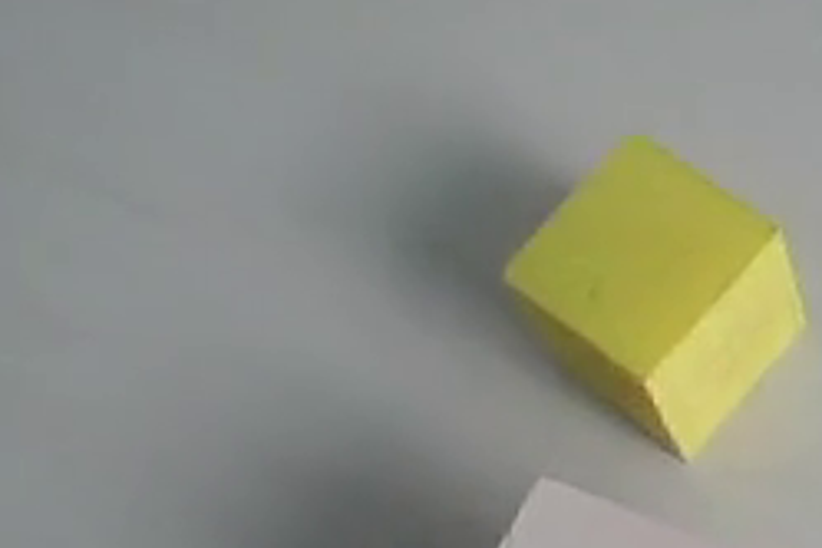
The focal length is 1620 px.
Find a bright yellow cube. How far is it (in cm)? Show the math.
Location: (655, 278)
Opposite edges: (566, 206), (760, 371)
Size in pixels = sqrt((760 - 566)**2 + (371 - 206)**2) = 255 px
Physical size ~ 7.9 cm
Depth = focal length * physical size / size in pixels = 1620 * 7.9 / 255 = 50.2 cm
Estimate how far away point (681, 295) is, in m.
0.468
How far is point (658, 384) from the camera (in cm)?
46.8
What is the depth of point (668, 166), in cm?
48.5
